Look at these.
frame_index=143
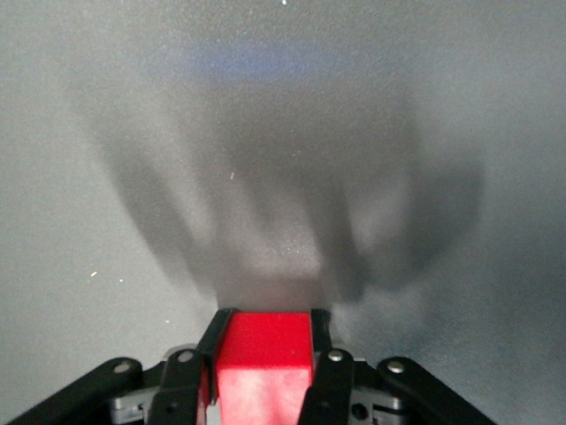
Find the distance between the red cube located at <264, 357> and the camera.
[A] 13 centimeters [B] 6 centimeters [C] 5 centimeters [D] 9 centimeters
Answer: [A] 13 centimeters
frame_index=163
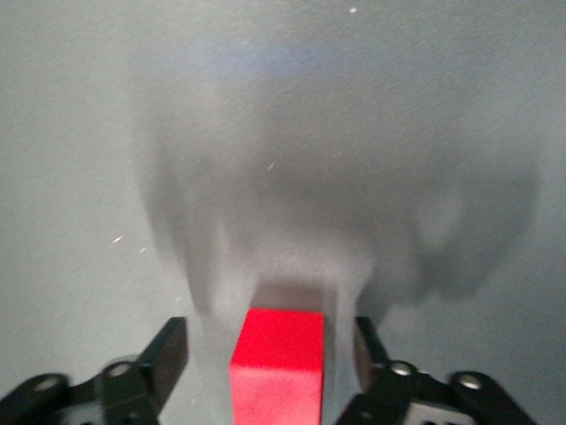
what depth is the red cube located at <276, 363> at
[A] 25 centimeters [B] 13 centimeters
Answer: [B] 13 centimeters
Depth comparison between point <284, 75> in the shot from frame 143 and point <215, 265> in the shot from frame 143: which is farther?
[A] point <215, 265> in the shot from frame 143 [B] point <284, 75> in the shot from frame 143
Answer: [A] point <215, 265> in the shot from frame 143
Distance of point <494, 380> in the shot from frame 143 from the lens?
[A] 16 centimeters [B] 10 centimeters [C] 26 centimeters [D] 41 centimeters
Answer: [A] 16 centimeters
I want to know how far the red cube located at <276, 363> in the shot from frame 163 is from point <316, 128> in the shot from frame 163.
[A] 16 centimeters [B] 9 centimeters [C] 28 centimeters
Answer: [B] 9 centimeters
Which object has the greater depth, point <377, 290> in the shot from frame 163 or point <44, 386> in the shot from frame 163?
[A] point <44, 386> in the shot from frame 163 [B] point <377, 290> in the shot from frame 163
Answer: [B] point <377, 290> in the shot from frame 163
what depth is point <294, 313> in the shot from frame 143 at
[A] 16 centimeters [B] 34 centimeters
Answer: [A] 16 centimeters
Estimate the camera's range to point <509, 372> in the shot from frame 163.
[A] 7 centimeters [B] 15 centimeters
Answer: [B] 15 centimeters
